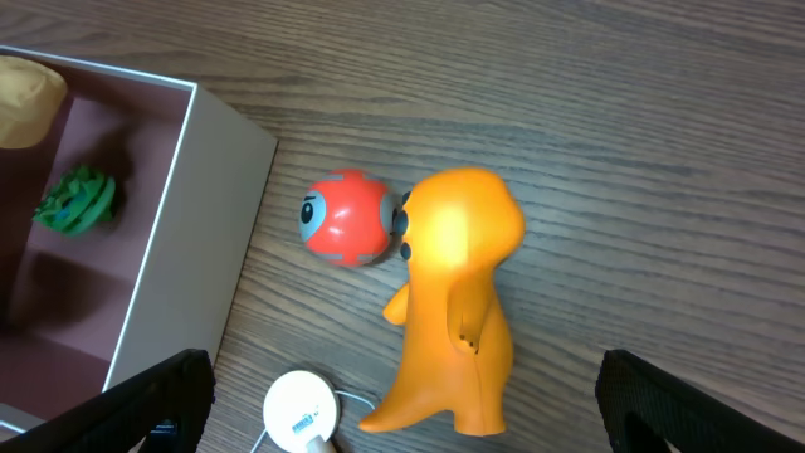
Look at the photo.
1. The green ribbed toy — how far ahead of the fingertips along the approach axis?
18.3 centimeters.
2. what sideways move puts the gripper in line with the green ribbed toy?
Left: 22.0 centimeters.
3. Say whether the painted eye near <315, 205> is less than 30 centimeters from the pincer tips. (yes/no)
Yes.
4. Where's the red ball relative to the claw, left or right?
Left.
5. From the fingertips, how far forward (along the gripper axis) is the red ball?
13.7 centimeters.
